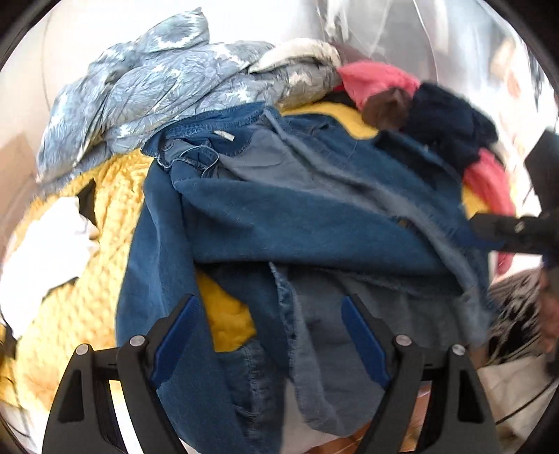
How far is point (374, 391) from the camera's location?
125mm

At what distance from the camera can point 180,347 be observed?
0.082m

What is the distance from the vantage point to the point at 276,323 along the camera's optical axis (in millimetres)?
152

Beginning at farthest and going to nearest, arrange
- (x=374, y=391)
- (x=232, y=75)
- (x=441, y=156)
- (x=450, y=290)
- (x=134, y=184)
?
(x=232, y=75) > (x=134, y=184) > (x=441, y=156) > (x=450, y=290) > (x=374, y=391)

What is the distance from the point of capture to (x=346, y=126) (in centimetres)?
46.7

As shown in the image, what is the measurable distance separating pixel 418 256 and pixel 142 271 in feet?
0.927

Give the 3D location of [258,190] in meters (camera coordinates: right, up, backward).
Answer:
(-0.012, 0.045, -0.195)

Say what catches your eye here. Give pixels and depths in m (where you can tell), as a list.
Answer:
- yellow blanket [87, 279]
- white garment [45, 251]
- blue denim shirt [280, 217]: 0.183 m

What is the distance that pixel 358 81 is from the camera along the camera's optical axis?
464mm

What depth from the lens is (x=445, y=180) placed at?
224 mm

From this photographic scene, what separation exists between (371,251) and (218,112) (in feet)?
1.442

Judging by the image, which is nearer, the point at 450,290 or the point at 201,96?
the point at 450,290

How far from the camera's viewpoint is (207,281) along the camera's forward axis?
0.209 m

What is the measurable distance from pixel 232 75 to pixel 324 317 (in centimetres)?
63.1

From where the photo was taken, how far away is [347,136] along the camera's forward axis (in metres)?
0.343

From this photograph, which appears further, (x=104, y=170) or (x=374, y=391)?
(x=104, y=170)

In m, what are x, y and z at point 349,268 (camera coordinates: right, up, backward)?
(0.063, -0.023, -0.166)

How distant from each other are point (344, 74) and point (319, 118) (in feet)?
0.882
